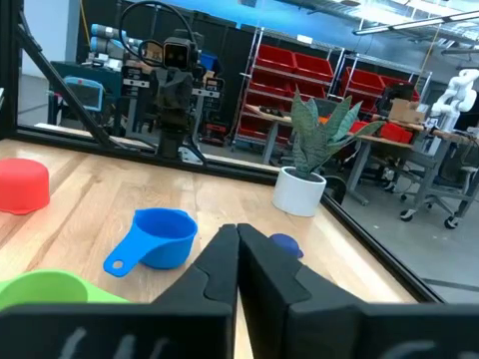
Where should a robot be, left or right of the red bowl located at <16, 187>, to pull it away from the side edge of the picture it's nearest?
right

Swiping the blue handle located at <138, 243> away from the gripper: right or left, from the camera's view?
left

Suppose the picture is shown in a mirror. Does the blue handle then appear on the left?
no

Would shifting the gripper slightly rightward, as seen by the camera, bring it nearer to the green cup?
no

